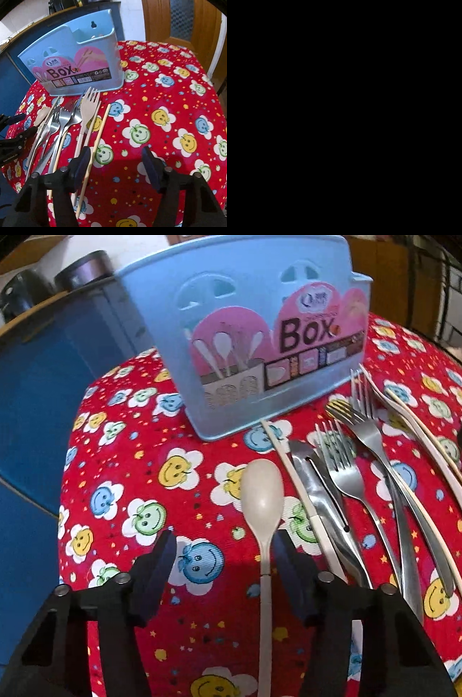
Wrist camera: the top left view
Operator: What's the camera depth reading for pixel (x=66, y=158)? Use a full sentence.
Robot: The camera depth at pixel (x=66, y=158) is 146 millimeters.
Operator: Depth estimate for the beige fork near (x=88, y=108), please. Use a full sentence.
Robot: Relative to the camera, the beige fork near (x=88, y=108) sits at a depth of 169 millimeters.
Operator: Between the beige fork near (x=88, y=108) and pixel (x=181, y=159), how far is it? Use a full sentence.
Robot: The segment joining pixel (x=181, y=159) and the beige fork near (x=88, y=108) has a length of 157 millimeters.
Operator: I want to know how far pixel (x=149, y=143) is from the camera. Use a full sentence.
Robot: The picture puts pixel (x=149, y=143) at a depth of 135 millimeters.
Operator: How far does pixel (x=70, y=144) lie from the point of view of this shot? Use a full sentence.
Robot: The z-distance from the camera to pixel (x=70, y=144) is 158 millimeters.
